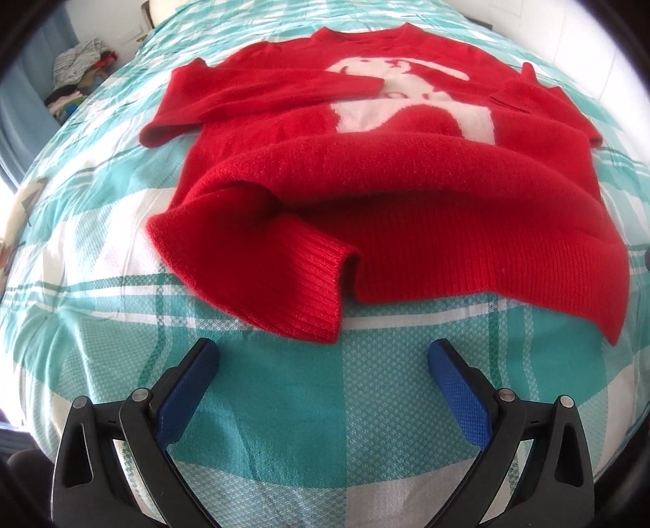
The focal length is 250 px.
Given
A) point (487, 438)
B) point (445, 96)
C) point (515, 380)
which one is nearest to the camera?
point (487, 438)

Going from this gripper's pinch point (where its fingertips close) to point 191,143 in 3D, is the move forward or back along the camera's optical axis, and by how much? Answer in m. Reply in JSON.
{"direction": "forward", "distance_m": 0.036}

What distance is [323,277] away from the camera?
0.096 meters

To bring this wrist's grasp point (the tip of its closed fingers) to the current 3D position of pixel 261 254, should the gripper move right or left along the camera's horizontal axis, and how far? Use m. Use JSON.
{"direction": "left", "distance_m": 0.025}

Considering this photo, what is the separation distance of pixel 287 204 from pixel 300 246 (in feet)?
0.072

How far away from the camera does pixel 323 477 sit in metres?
0.071

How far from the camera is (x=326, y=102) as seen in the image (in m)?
0.153

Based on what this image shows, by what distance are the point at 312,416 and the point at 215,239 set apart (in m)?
0.079

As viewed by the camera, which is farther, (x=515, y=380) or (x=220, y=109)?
(x=220, y=109)

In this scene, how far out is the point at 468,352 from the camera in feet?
0.286

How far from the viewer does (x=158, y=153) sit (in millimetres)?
170

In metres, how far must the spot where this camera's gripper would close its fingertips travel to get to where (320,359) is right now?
0.042

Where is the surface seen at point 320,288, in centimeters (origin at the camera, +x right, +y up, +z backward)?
(0.0, -0.7, -9.5)

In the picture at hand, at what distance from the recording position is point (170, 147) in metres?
0.170

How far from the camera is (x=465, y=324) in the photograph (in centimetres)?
9.1

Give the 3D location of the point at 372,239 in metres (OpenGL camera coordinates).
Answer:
(0.022, 0.014, -0.104)

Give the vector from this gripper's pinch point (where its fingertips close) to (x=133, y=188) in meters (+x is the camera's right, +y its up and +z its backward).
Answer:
(-0.152, 0.102, -0.023)

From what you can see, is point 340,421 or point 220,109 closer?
point 340,421

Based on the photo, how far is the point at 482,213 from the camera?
0.102 metres

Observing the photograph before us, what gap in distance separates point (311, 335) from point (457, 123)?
0.143 meters

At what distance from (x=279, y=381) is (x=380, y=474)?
0.181ft

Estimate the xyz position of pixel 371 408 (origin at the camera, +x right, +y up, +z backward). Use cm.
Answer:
(1.8, -5.0, -8.1)

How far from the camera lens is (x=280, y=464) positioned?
7.4cm

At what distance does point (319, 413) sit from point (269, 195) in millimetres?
92

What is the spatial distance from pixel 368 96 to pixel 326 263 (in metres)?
0.142

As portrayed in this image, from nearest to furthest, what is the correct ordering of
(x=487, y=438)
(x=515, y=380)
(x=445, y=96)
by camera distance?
(x=487, y=438)
(x=515, y=380)
(x=445, y=96)

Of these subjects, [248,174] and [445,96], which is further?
[445,96]
